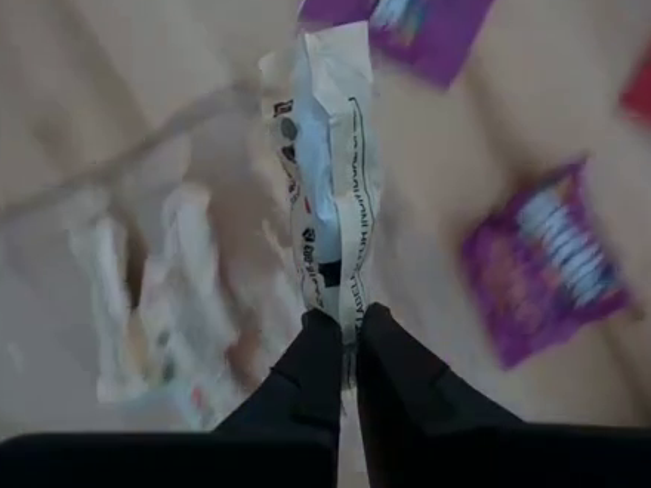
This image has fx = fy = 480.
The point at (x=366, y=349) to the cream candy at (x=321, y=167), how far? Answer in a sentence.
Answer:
The straight-line distance between the point at (x=366, y=349) and the cream candy at (x=321, y=167) is 34 millimeters.
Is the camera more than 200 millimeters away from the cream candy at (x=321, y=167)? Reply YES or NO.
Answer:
NO
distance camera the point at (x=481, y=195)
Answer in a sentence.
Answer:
The camera is separated from the point at (x=481, y=195) by 221 millimeters.
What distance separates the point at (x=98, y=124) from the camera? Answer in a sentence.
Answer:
The scene depth at the point at (x=98, y=124) is 211 millimeters.
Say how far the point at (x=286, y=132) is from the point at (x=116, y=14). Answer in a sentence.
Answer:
Measured point to point, the point at (x=286, y=132) and the point at (x=116, y=14) are 159 millimeters apart.
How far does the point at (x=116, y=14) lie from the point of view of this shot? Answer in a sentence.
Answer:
The distance from the camera to the point at (x=116, y=14) comes out to 203 millimeters.
